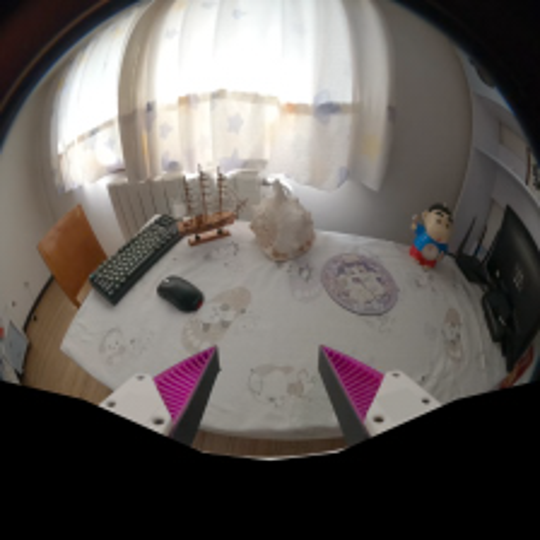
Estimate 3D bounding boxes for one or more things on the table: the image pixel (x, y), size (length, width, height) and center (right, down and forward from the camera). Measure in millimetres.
black computer mouse: [179, 292], [114, 61, 33], [-207, 55, 452] mm

